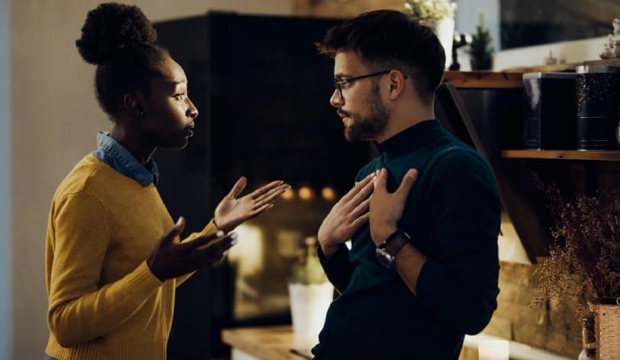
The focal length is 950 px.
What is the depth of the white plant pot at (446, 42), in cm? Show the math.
Edge pixels: (426, 22), (447, 69)
Actual size ≈ 15.5 cm
Size in the image = √((447 - 426)² + (69 - 22)²) = 51 px
Depth = focal length · actual size / size in the image = 950 · 15.5 / 51 = 288.7 cm
